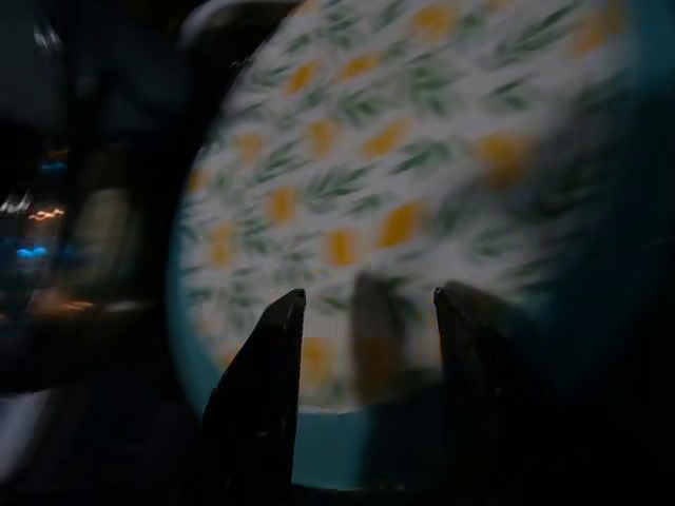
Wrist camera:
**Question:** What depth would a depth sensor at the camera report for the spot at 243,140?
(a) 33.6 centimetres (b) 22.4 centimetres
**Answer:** (b)

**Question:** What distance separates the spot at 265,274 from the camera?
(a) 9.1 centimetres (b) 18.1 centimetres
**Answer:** (b)

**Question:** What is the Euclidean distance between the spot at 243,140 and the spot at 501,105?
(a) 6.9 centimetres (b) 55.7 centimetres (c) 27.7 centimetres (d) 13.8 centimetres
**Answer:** (d)

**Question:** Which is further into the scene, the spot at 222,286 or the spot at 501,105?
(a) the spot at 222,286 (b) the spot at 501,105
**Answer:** (a)

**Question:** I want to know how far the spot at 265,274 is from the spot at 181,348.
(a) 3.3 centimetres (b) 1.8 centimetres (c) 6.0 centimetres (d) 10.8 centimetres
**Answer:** (c)

